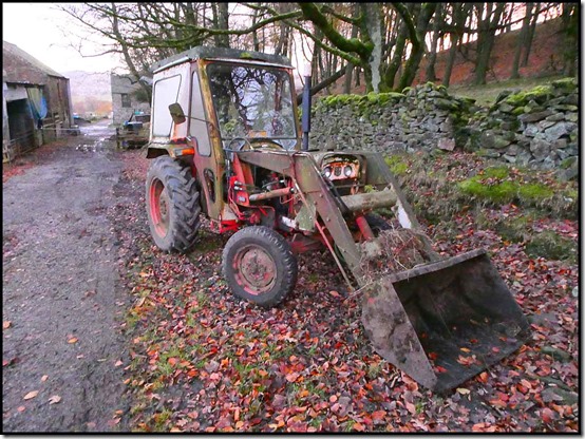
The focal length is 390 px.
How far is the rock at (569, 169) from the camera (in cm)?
532.4
